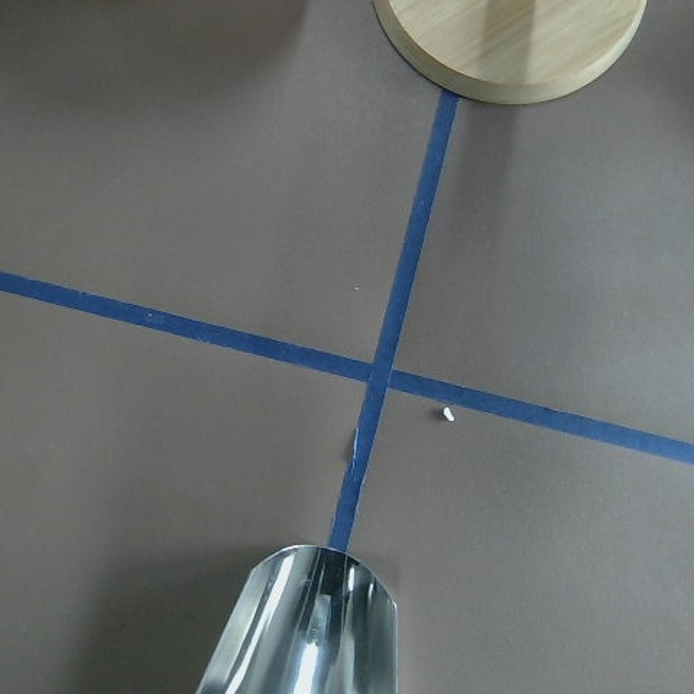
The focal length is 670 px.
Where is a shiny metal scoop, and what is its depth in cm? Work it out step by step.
Pixel: (311, 628)
Opposite edges: (229, 619), (395, 619)
Span in pixels = 395 − 229 = 166 px
Actual span ≈ 7.9 cm
Depth = focal length × actual span / span in pixels = 670 × 7.9 / 166 = 31.9 cm
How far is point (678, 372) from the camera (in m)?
0.342
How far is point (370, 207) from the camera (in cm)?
35.4
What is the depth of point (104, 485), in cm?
33.7
